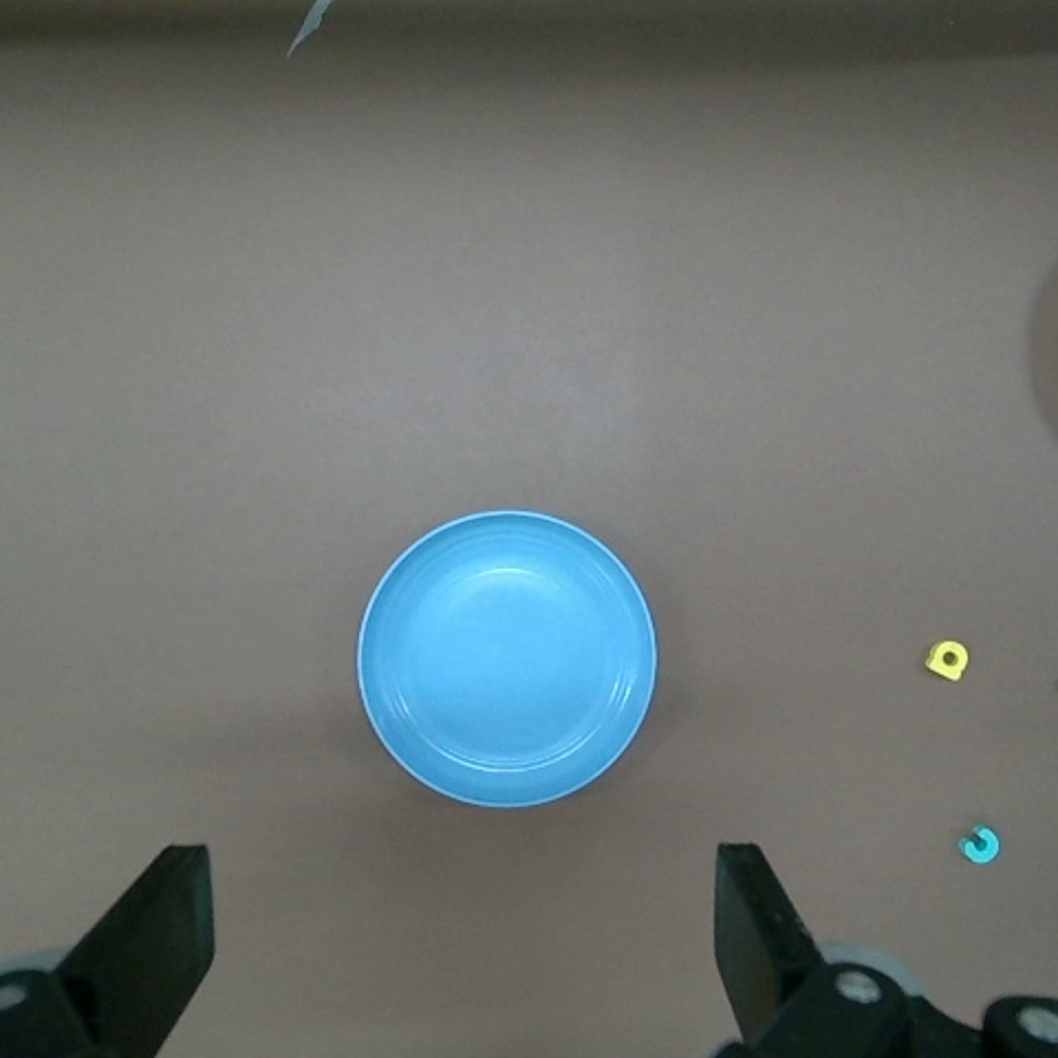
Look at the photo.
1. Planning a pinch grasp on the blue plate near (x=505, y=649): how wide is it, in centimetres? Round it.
20 centimetres
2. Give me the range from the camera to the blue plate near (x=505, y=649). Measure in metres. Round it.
0.58 metres
